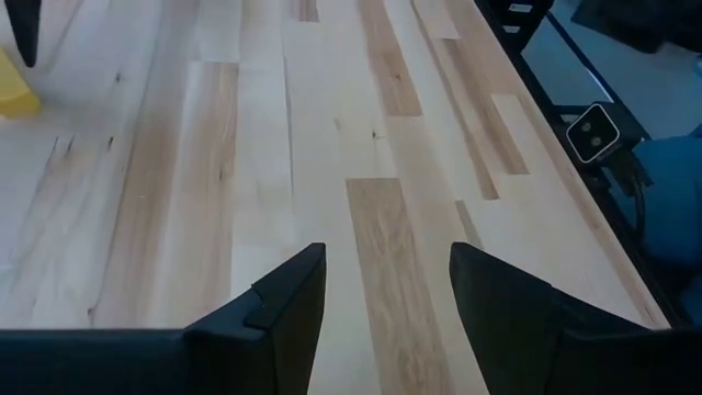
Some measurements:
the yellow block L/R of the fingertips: left
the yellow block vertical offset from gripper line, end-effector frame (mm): up: 32
